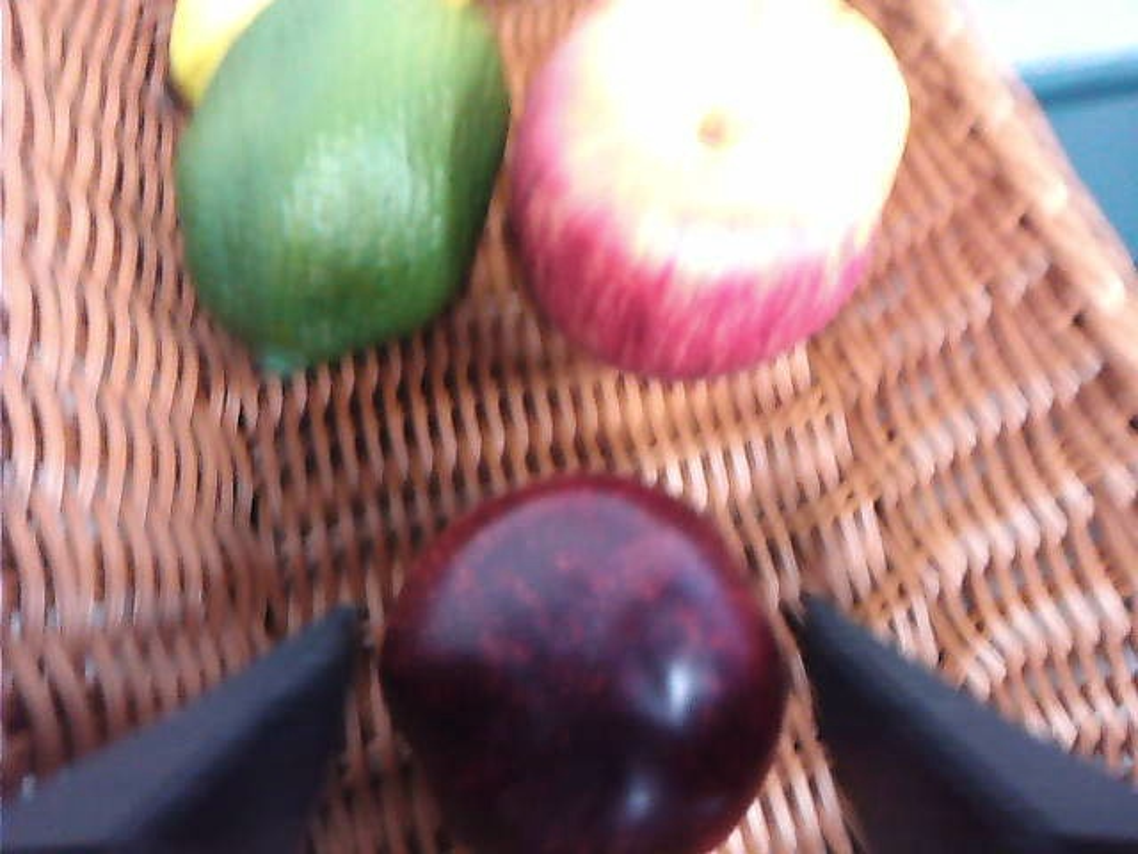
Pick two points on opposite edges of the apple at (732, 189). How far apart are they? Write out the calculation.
Physical size: about 6.3 cm
Edge pixels: (509, 189), (889, 189)
Apparent size = 889 - 509 = 380 px
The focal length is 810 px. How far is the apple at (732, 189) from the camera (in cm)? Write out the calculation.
Depth = focal length * physical size / apparent size = 810 * 6.3 / 380 = 13.4 cm
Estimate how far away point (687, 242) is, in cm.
12.6
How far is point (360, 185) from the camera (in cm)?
13.9
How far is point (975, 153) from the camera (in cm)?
15.6
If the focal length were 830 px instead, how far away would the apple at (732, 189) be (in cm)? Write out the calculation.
Depth = focal length * physical size / apparent size = 830 * 6.3 / 380 = 13.8 cm
